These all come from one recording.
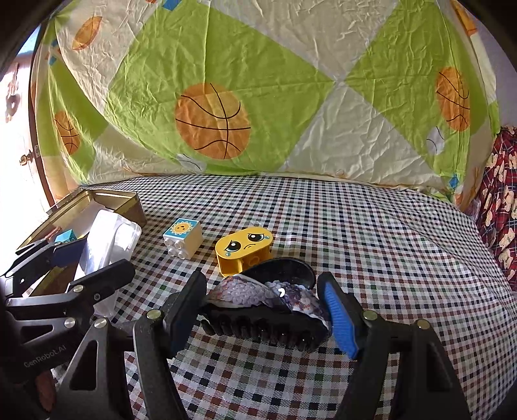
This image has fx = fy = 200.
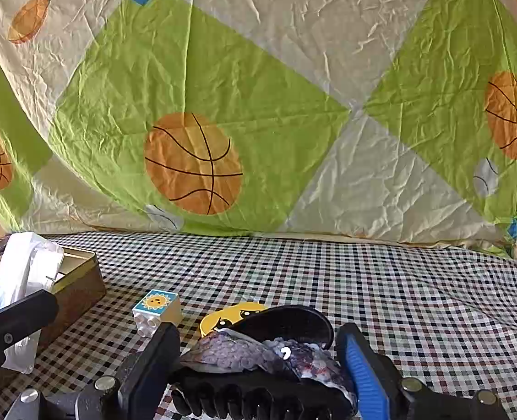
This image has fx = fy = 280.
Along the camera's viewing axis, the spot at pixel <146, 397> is 0.07 m out.
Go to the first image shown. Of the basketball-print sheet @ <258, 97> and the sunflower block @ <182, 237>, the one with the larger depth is the basketball-print sheet.
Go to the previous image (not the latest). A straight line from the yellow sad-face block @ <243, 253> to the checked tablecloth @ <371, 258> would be 0.16 m long.
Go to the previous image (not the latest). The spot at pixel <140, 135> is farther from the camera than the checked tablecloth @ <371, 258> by 0.16 m.
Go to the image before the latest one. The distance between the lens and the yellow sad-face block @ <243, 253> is 0.19 m.
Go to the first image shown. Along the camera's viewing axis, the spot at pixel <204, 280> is 0.11 m out.
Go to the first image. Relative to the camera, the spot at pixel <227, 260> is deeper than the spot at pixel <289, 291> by 0.08 m.
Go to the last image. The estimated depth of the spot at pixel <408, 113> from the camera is 0.36 m.
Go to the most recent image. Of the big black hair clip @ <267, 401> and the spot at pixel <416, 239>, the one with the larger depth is the spot at pixel <416, 239>.
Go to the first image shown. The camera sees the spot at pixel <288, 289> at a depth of 0.10 m.
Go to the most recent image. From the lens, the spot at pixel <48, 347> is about 0.20 m away.
